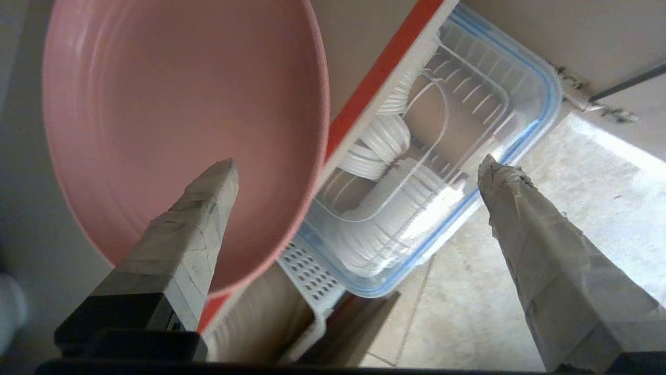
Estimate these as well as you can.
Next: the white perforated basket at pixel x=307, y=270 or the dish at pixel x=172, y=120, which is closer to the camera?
The dish.

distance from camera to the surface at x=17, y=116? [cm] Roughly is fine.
28 cm.

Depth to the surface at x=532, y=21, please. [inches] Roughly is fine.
12 in.

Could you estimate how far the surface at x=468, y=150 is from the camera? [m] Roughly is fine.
0.33 m.

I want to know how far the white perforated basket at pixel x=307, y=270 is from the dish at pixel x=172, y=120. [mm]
339 mm.

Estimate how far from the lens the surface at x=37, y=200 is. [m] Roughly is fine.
0.29 m.

